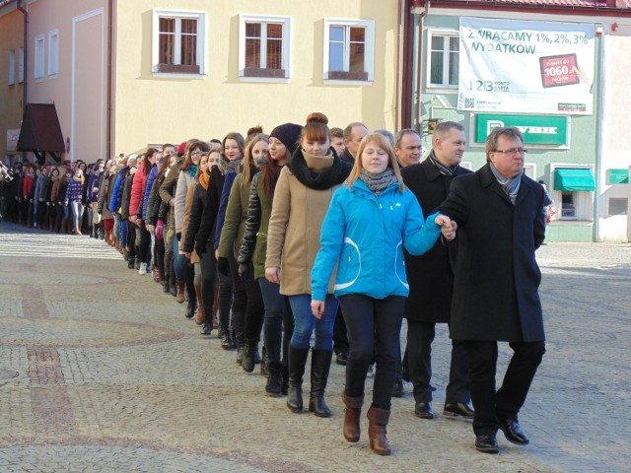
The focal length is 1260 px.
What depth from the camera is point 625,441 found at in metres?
7.50

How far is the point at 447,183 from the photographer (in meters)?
8.48

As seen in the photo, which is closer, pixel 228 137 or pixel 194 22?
pixel 228 137

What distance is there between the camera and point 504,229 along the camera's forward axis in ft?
23.5

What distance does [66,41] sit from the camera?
36.4 meters

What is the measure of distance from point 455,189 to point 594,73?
27648mm

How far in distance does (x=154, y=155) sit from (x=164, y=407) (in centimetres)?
942

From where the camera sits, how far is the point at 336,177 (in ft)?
27.0

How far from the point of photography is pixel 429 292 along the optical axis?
833cm

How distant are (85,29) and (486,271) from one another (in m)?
28.7

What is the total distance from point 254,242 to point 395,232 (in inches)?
76.8

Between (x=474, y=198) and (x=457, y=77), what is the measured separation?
26.2m

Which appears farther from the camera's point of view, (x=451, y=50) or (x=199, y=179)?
(x=451, y=50)

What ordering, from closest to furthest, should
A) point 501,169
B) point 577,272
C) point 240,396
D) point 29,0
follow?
point 501,169 < point 240,396 < point 577,272 < point 29,0

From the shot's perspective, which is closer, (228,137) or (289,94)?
(228,137)

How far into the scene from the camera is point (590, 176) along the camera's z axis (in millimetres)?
33500

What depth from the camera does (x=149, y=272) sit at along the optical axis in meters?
18.9

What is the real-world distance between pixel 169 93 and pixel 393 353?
25.6 metres

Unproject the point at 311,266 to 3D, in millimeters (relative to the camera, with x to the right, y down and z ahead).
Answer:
(-29, 194, 8117)

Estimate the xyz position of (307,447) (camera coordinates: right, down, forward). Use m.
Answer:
(-0.05, 1.18, 7.06)

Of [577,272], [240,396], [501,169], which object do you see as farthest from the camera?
[577,272]

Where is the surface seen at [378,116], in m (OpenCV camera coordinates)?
(1.65, -3.16, 33.22)

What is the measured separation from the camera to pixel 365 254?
716cm
